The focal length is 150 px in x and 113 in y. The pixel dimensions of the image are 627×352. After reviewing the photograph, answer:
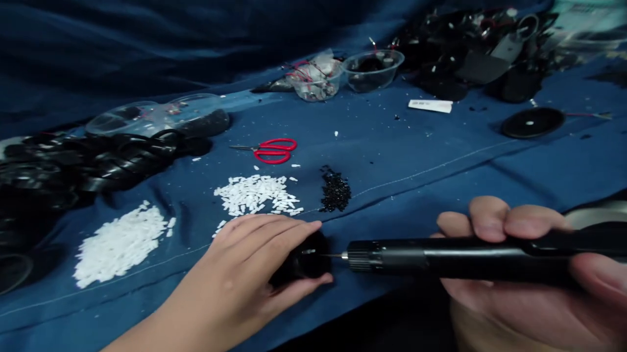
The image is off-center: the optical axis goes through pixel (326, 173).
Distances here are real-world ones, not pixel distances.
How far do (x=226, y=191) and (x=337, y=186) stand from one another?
0.179 metres

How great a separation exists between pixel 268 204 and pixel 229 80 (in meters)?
0.426

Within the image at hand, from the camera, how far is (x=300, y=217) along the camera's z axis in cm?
21.6

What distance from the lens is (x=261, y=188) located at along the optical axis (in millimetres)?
243

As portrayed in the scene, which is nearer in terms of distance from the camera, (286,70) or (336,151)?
(336,151)

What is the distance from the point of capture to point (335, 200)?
0.724 feet

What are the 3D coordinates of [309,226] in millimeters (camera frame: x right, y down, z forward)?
(-17, 70, 154)

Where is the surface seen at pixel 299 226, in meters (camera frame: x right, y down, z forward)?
(-0.027, 0.069, 0.153)

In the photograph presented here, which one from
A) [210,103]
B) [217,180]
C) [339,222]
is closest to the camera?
[339,222]

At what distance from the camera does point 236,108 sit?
407mm

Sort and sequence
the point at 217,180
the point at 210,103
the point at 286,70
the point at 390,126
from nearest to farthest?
1. the point at 217,180
2. the point at 390,126
3. the point at 286,70
4. the point at 210,103

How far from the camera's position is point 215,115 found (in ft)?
1.144

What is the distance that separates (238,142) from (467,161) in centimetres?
41.6

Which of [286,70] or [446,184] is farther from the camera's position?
[286,70]

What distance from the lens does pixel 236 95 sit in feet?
1.474

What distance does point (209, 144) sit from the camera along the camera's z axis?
1.062 ft

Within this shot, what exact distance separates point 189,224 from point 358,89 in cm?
50.5

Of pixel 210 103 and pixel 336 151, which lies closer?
pixel 336 151

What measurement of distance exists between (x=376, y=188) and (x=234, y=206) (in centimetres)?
21.7

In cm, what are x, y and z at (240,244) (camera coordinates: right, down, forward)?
(-8.0, 8.7, 14.2)

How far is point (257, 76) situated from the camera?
0.398m

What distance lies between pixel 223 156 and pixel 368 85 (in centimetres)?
40.1

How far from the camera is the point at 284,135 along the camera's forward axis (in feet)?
1.061
